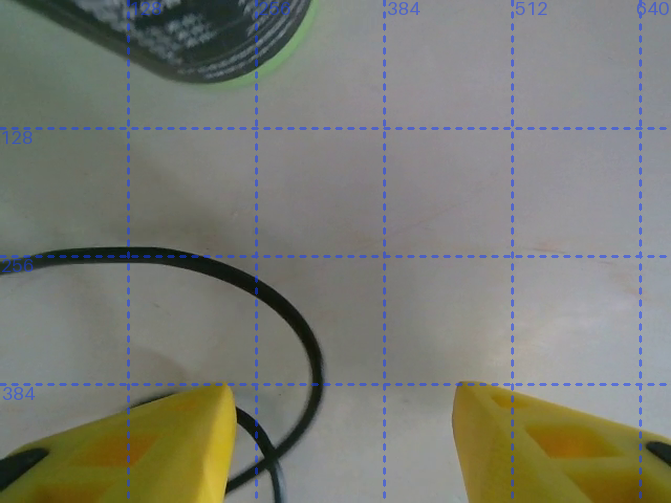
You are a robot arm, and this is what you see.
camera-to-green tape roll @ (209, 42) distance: 6.1 centimetres.
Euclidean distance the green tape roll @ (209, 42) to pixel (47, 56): 5.8 centimetres.
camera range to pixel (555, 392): 10.7 centimetres.
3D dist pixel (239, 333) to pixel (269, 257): 2.2 centimetres.
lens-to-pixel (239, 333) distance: 10.5 centimetres.
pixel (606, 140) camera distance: 9.4 centimetres.
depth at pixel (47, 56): 9.3 centimetres.
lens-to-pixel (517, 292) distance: 10.1 centimetres.
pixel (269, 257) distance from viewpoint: 10.1 centimetres.
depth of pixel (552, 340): 10.4 centimetres.
